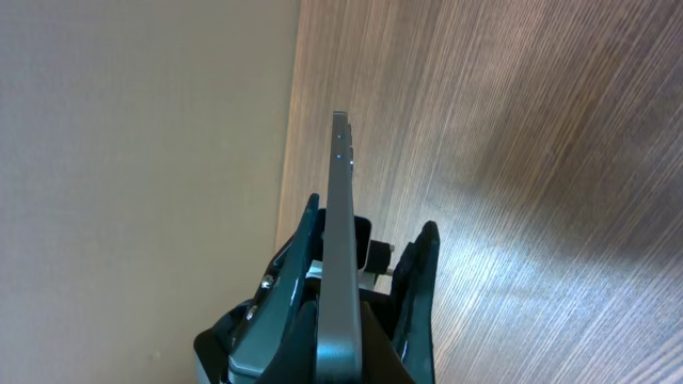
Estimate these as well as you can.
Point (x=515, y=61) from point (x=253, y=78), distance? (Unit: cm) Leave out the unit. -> 35.6
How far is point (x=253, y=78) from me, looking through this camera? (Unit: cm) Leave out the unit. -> 50.9
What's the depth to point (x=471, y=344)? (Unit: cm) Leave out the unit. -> 38.7
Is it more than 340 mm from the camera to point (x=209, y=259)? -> Yes.
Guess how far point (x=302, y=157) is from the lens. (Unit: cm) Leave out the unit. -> 56.9
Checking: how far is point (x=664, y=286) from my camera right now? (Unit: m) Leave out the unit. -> 0.247
